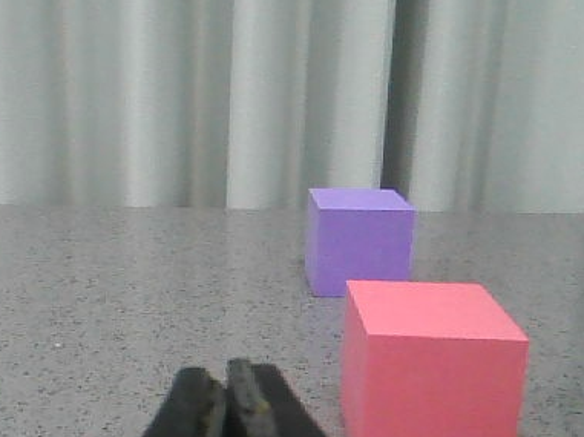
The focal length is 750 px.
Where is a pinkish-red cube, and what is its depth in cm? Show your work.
Pixel: (434, 354)
Edge pixels: (343, 376), (523, 383)
Apparent size = √((523 − 343)² + (383 − 376)²) = 180 px
True size ≈ 7.3 cm
Depth = focal length × true size ÷ apparent size = 750 × 7.3 ÷ 180 = 30.4 cm
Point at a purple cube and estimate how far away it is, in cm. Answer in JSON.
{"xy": [360, 229], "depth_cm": 47.4}
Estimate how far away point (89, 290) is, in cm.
48.8
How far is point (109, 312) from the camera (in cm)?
45.4
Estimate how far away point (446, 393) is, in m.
0.285
